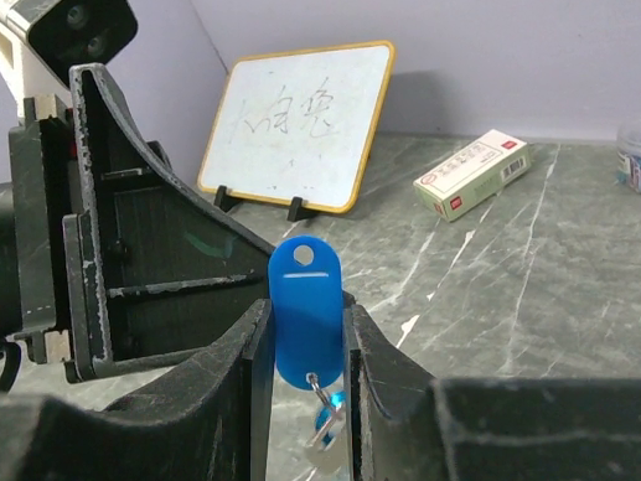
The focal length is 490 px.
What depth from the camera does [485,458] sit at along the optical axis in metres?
0.030

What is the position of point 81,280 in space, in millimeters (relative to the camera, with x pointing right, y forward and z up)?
(-68, 139, -12)

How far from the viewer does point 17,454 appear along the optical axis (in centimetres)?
3.2

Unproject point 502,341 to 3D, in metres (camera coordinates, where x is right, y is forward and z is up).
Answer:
(0.146, 0.385, -0.081)

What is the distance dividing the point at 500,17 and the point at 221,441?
56.0cm

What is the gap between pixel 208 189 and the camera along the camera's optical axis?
28.29 inches

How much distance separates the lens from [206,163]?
0.740 metres

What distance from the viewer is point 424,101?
0.659 metres

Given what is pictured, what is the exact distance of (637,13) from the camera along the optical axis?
1.441ft

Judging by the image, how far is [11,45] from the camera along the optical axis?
0.175 meters

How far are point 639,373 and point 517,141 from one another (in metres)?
0.268

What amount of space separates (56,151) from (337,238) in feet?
1.369

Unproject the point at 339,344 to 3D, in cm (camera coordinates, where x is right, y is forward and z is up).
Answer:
(0.6, 14.8, -3.2)

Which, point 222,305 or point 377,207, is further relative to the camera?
point 377,207

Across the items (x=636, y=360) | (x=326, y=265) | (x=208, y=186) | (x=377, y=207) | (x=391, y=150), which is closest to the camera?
(x=326, y=265)

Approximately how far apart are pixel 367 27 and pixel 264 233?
29.6 cm

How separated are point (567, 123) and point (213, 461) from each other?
0.593m

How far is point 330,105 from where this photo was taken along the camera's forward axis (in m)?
0.608

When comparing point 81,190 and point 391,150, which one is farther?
point 391,150

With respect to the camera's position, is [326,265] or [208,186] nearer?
[326,265]

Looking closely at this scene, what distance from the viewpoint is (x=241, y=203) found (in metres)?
0.709

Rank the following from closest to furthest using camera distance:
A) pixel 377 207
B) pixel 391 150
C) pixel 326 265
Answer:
pixel 326 265 < pixel 377 207 < pixel 391 150

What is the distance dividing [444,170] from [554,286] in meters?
0.178
